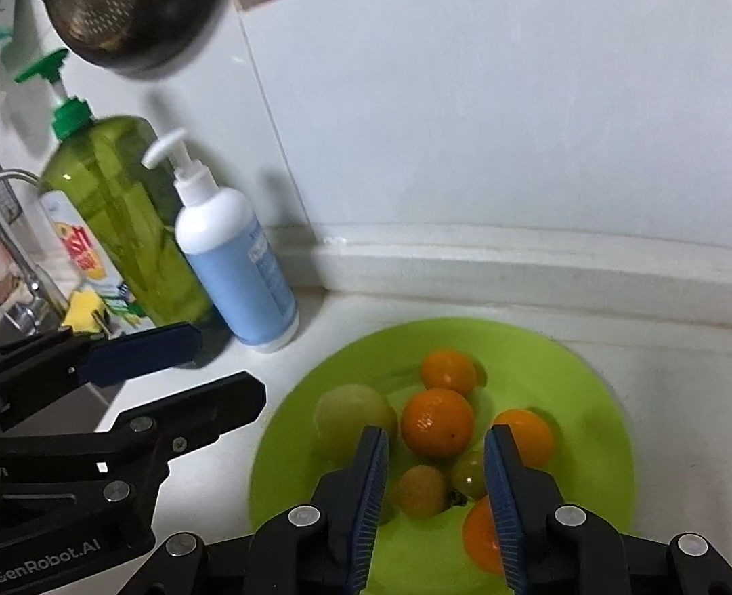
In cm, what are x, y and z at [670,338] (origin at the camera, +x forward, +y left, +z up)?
(24.0, -21.6, -2.7)

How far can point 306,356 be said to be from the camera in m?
0.328

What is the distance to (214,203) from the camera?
267 millimetres

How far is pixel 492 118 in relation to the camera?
0.230 m

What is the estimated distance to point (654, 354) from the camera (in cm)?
23.6

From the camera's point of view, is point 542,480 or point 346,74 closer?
point 542,480

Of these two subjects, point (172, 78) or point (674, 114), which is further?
point (172, 78)

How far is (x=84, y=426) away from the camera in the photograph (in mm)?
599

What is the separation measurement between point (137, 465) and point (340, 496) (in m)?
0.057

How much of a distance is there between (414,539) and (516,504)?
147 mm

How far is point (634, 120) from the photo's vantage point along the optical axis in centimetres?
19.0

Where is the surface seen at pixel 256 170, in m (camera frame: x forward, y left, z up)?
(0.331, 0.094, 0.106)

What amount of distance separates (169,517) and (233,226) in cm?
20.9

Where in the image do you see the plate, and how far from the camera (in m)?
[578,400], 0.214 m

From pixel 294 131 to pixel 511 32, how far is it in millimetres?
167

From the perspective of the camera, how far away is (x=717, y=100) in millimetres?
153

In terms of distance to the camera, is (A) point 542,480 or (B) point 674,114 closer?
(A) point 542,480

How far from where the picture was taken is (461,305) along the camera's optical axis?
324 mm
